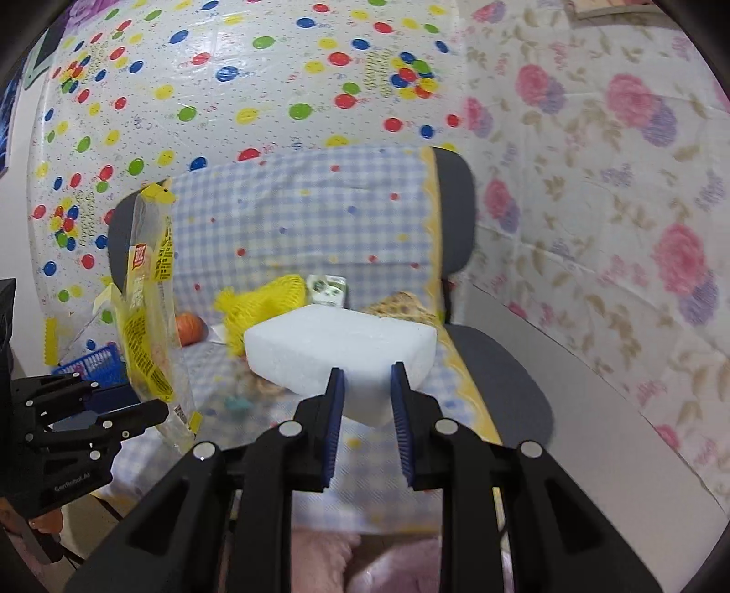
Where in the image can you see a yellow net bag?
[264,303]

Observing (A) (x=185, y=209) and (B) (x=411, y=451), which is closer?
(B) (x=411, y=451)

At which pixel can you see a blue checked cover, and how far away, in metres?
(310, 214), 0.485 metres

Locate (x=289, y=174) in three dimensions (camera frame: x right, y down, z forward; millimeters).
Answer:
(-138, -248, 471)

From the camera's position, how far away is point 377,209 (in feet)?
1.616

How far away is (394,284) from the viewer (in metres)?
0.537

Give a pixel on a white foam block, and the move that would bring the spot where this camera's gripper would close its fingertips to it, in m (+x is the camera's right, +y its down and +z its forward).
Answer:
(340, 349), offset (-0.013, -0.015, 0.015)

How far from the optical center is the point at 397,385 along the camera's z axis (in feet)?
0.358

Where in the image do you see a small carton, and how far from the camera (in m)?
(326, 289), 0.495 m

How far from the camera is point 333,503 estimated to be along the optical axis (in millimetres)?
229

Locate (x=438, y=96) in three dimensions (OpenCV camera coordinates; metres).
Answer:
(0.194, -0.554, 0.566)

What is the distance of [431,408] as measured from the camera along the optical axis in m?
0.092

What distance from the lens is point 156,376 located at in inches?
5.74

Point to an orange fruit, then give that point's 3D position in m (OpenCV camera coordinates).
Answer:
[189,329], at (-0.351, 0.043, 0.488)

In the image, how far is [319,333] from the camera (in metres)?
0.161

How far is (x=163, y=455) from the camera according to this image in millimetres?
241

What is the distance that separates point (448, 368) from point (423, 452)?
34.9 centimetres

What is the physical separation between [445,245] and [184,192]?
53.9 centimetres

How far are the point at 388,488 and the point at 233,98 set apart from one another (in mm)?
754

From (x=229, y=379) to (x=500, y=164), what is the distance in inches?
29.39

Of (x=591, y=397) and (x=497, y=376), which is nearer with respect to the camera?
(x=497, y=376)

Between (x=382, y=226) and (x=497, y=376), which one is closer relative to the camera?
(x=497, y=376)
